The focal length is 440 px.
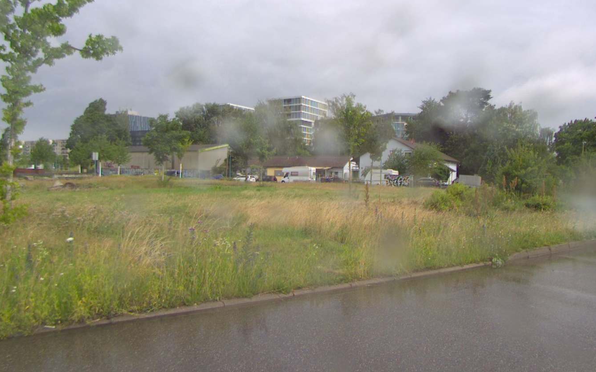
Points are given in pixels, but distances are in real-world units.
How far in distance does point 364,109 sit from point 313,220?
50.5ft

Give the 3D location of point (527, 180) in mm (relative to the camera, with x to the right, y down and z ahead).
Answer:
(10756, -230, 20889)

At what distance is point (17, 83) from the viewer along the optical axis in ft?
23.6

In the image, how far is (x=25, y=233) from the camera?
6491mm

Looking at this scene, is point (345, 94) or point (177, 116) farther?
point (177, 116)

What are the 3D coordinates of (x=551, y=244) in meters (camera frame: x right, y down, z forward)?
(5.73, 1.26, 10.07)

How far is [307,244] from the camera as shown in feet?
27.9

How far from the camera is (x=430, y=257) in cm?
766

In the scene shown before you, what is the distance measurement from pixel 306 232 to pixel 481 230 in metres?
3.66

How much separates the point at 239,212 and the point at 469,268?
20.3 ft

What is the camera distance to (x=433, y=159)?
70.8m

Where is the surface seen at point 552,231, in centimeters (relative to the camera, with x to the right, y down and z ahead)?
(599, 102, 1051)

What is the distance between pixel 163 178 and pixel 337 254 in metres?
29.0

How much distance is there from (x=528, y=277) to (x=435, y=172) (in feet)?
195

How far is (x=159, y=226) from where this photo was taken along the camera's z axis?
27.1 feet

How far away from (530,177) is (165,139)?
83.6 ft

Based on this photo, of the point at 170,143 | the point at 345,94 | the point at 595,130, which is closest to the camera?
the point at 345,94

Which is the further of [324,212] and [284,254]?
[324,212]

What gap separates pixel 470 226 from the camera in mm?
10362

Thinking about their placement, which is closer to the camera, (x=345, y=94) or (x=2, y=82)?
(x=2, y=82)

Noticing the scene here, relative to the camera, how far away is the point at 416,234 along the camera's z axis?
939 centimetres

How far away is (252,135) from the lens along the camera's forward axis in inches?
1811

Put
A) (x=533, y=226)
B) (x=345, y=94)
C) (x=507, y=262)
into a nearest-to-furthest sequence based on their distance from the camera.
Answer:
1. (x=507, y=262)
2. (x=533, y=226)
3. (x=345, y=94)
